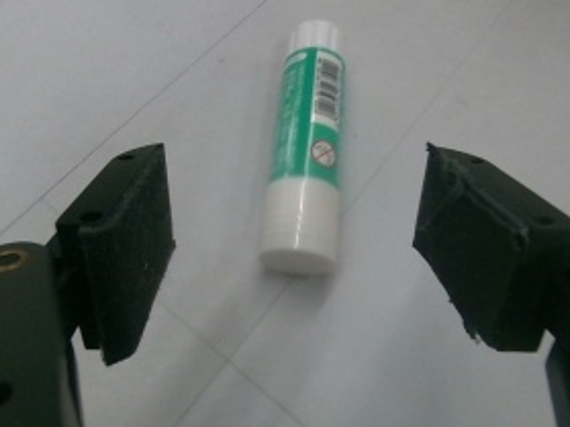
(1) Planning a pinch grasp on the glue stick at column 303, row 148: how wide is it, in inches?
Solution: 0.9 in
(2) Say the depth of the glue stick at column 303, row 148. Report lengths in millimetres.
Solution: 149 mm
